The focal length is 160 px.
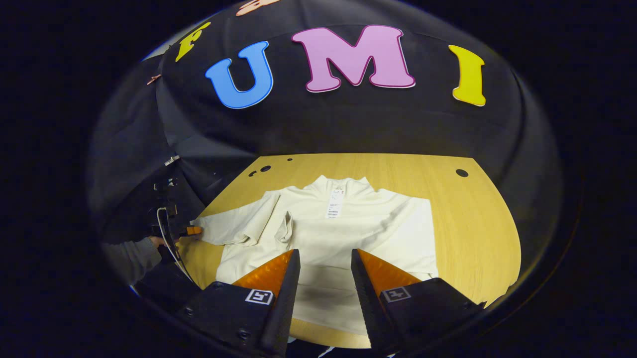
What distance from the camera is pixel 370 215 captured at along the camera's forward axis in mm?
383

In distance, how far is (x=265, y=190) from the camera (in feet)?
1.920

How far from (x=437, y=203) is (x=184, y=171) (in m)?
1.190

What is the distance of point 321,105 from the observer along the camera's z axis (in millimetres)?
518

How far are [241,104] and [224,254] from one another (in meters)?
0.608

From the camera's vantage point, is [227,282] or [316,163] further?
[316,163]

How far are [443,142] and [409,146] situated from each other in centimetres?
16.5

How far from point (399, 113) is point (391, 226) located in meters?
0.447

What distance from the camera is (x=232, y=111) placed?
1.861 ft

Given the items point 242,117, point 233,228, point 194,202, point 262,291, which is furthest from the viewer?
point 194,202

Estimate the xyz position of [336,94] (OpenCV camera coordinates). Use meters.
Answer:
(0.059, -0.347, 0.469)

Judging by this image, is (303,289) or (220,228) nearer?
(303,289)

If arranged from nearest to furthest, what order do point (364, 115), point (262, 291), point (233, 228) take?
point (262, 291) → point (233, 228) → point (364, 115)

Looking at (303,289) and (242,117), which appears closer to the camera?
(303,289)

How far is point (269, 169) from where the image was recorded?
725 millimetres

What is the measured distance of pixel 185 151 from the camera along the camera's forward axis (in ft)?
2.156

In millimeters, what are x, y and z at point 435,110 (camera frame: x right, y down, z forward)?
(426, -304, 406)

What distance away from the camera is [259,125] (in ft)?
2.081

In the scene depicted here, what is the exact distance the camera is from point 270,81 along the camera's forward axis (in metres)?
0.440

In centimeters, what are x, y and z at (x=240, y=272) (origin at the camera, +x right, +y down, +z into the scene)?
(-17.4, 22.6, 27.2)

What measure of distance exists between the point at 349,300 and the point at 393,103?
2.089 ft

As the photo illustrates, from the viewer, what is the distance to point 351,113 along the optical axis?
522 millimetres

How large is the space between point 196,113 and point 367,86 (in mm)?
767
